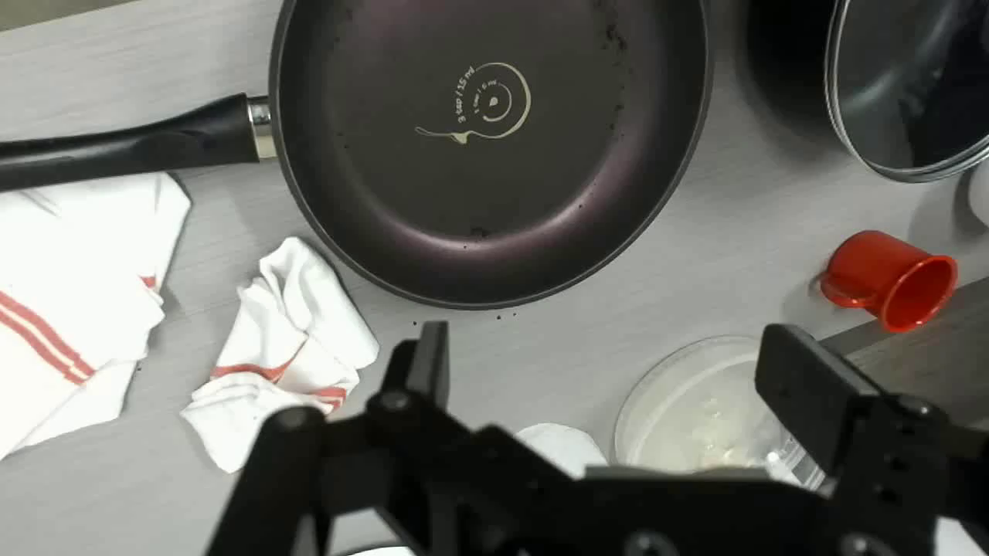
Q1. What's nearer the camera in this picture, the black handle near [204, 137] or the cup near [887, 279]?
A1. black handle

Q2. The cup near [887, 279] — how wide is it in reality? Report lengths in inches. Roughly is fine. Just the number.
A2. 3

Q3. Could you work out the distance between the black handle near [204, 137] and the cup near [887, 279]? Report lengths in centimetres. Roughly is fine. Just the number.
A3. 63

